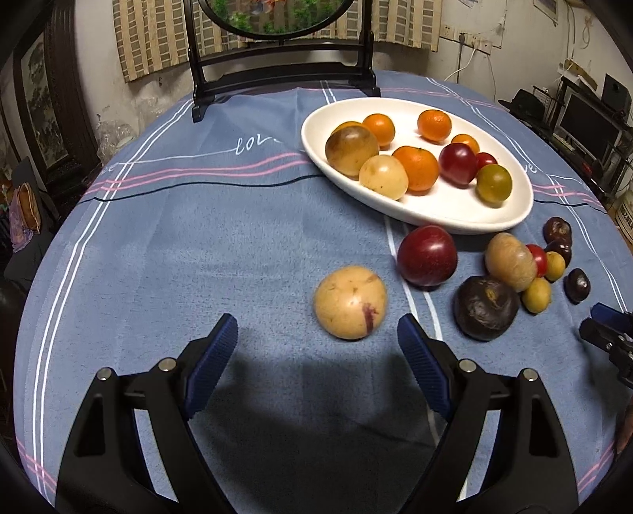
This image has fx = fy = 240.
What's the distance to the yellow fruit at x=350, y=302 from the camera position, in inches?
The camera sees the yellow fruit at x=350, y=302 at a depth of 4.5in.

Of the point at x=507, y=185 and the point at x=349, y=74, which lies nearer to the camera?
In the depth comparison of the point at x=507, y=185 and the point at x=349, y=74, the closer one is the point at x=507, y=185.

Nearer to camera: the point at x=340, y=114, or the point at x=131, y=306?
The nearer to the camera, of the point at x=340, y=114 and the point at x=131, y=306, is the point at x=131, y=306.

Which is the more distant of the point at x=125, y=216 and the point at x=416, y=271?
Of the point at x=125, y=216 and the point at x=416, y=271, the more distant from the viewpoint is the point at x=125, y=216.

If I'm looking through this camera, how far away is the point at x=420, y=90, in inches?
The camera is separated from the point at x=420, y=90 by 16.5in.

In three-dimensional space, how far apart are the yellow fruit at x=350, y=302 and the point at x=416, y=271, in inches?
The distance of the yellow fruit at x=350, y=302 from the point at x=416, y=271 is about 1.9in.

